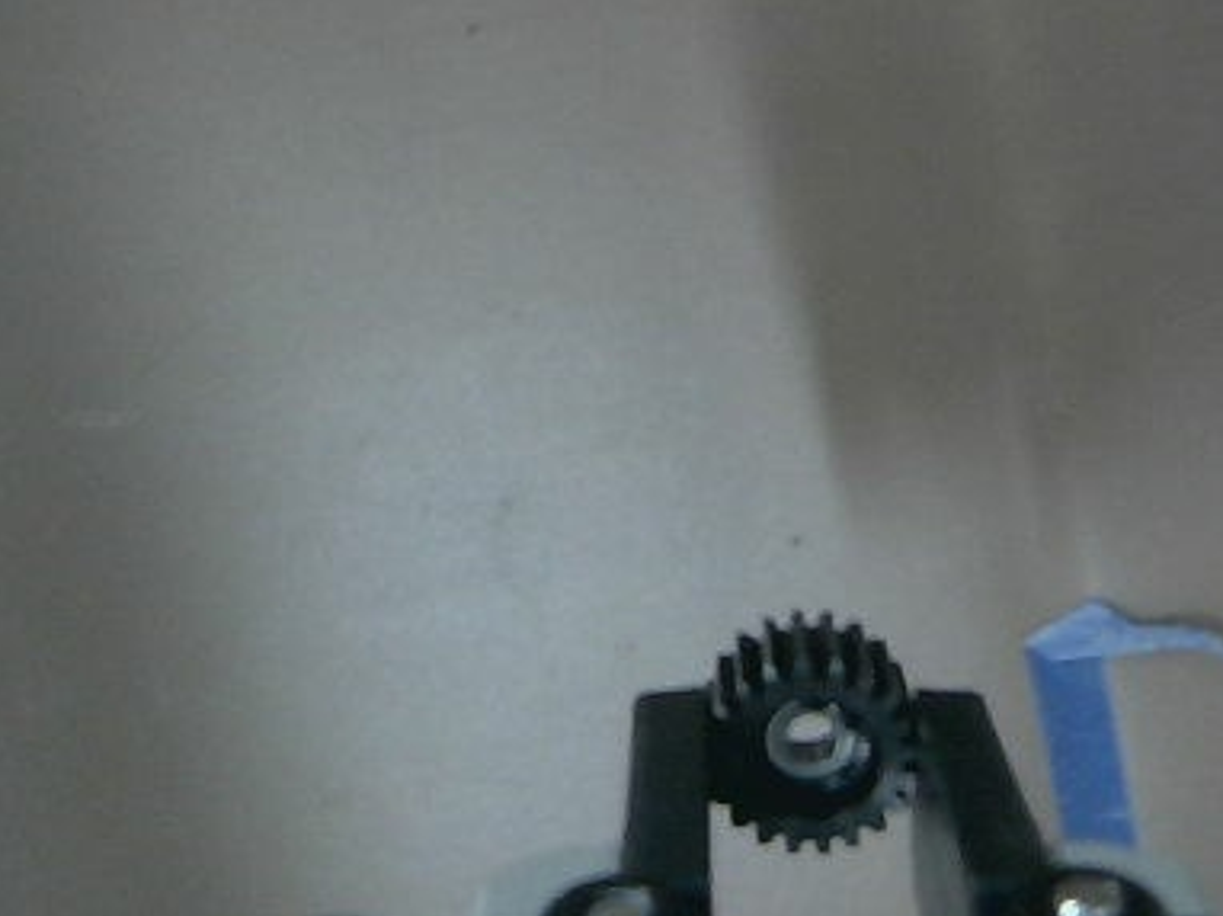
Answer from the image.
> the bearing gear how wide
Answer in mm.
21 mm
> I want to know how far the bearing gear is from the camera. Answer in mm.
153 mm
